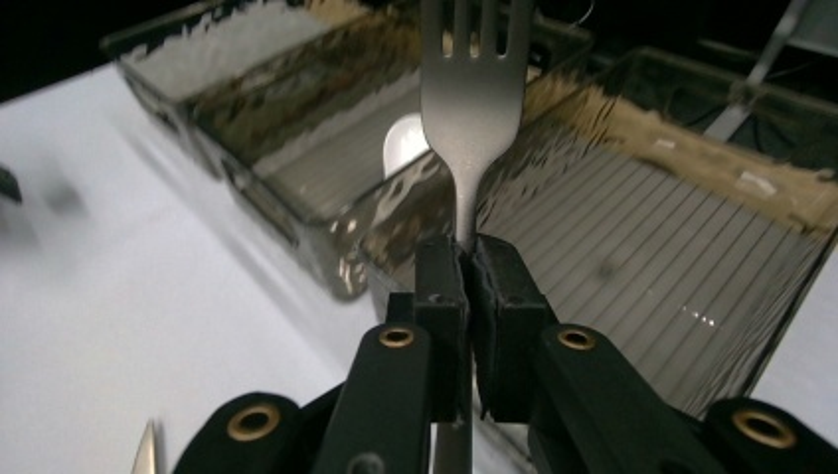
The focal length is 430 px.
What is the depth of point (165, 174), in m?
0.37
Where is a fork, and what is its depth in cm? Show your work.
Pixel: (471, 93)
Edge pixels: (423, 125), (518, 125)
Size in the image = 518 - 423 = 95 px
True size ≈ 1.8 cm
Distance = focal length · true size / size in the image = 430 · 1.8 / 95 = 8.1 cm
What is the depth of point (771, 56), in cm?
123.8
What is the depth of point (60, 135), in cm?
42.8
